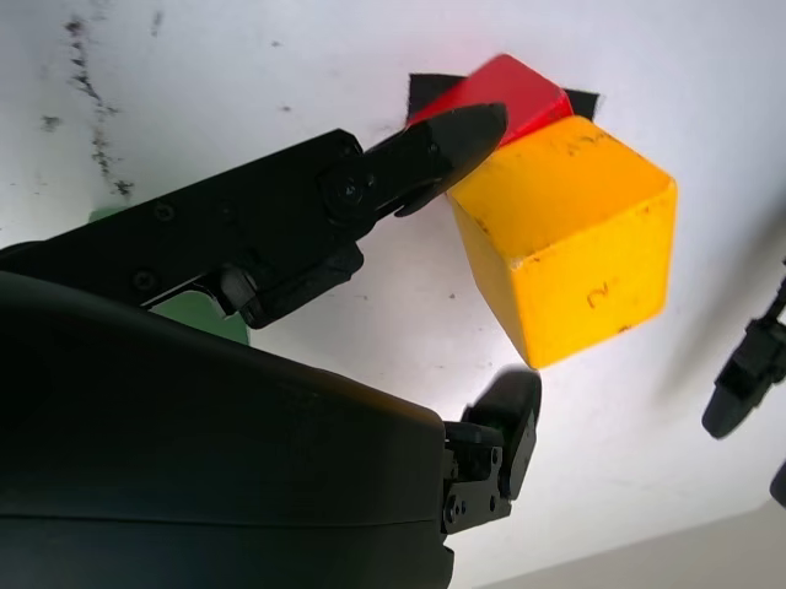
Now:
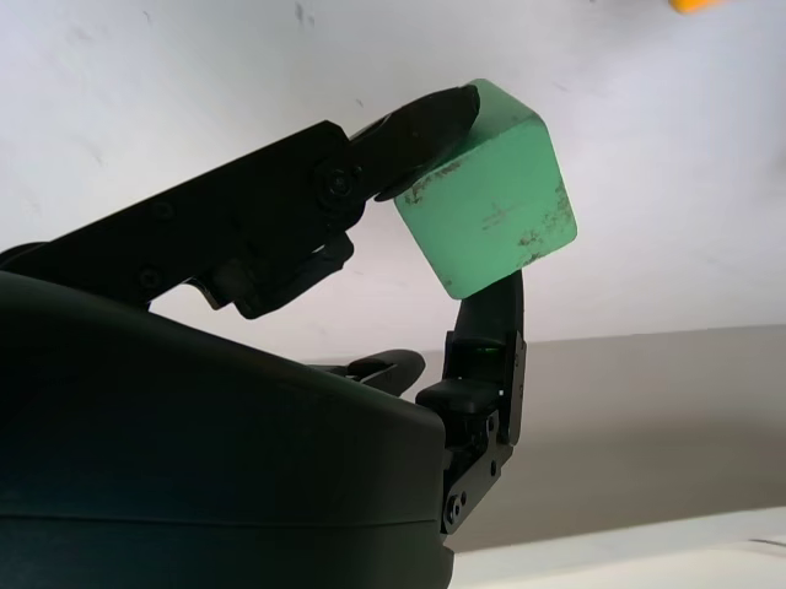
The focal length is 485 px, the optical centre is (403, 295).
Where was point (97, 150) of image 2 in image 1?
out of view
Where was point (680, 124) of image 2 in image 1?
[567, 378]
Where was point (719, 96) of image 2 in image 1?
[595, 353]
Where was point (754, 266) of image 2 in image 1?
[668, 478]
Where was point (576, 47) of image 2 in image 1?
[451, 332]
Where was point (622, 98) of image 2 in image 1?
[505, 366]
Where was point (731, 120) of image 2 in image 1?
[611, 369]
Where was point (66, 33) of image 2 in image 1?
out of view
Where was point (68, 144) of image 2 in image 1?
out of view
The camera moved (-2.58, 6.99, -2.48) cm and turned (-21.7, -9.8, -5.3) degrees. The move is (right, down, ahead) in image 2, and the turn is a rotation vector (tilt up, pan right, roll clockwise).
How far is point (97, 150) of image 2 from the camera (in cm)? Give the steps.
In image 1: out of view, so can't triangulate
Estimated depth ≈ 30.9 cm
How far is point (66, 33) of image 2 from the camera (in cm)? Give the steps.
In image 1: out of view, so can't triangulate
Estimated depth ≈ 24.3 cm
